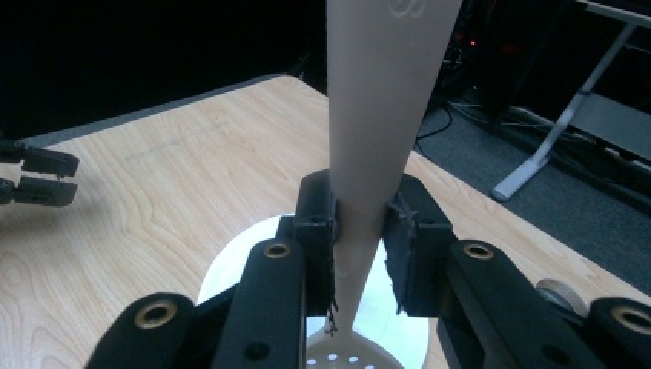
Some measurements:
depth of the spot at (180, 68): 135.9 cm
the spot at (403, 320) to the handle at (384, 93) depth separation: 24.0 cm
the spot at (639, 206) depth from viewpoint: 140.2 cm
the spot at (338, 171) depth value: 8.2 cm
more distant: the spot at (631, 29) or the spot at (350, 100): the spot at (631, 29)
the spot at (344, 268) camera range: 10.7 cm
